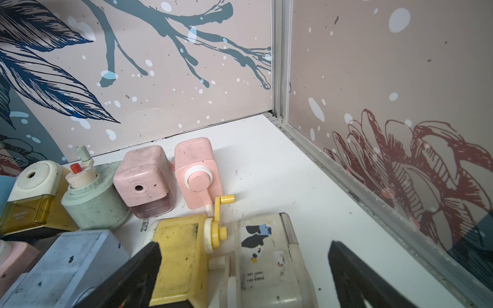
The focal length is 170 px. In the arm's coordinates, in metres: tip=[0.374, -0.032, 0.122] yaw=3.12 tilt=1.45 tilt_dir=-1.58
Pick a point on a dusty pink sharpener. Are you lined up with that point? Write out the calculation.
Dusty pink sharpener: pixel (196, 167)
Where the gripper would land if lowered straight down: (251, 302)
Offset right in the image ≈ -0.067 m
Offset up in the image ≈ 0.119 m
Image right, in the arm's axes = (cos(yaw), sin(yaw)) = (cos(3.12), sin(3.12)) = (-1.000, 0.022)
Image up, in the arm's axes = (-sin(yaw), cos(yaw)) = (-0.022, -1.000)
Move = offset right × image right + offset up × image up = -0.067 × (-1.000, 0.022) + 0.119 × (-0.022, -1.000) = (0.064, -0.120) m
Goal = tip + move = (0.374, -0.032) + (0.064, -0.120) = (0.438, -0.152) m
Length of the move = √(0.064² + (-0.120)²) = 0.136 m
Lined up (within 0.02 m)? 0.136 ≥ 0.02, so no
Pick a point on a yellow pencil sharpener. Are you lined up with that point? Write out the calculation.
Yellow pencil sharpener: pixel (189, 236)
Where the gripper would land if lowered straight down: (251, 302)
Offset right in the image ≈ -0.063 m
Offset up in the image ≈ 0.051 m
Image right, in the arm's axes = (cos(yaw), sin(yaw)) = (cos(3.12), sin(3.12)) = (-1.000, 0.022)
Image up, in the arm's axes = (-sin(yaw), cos(yaw)) = (-0.022, -1.000)
Move = offset right × image right + offset up × image up = -0.063 × (-1.000, 0.022) + 0.051 × (-0.022, -1.000) = (0.062, -0.052) m
Goal = tip + move = (0.374, -0.032) + (0.062, -0.052) = (0.436, -0.084) m
Length of the move = √(0.062² + (-0.052)²) = 0.081 m
Lined up (within 0.02 m)? 0.081 ≥ 0.02, so no
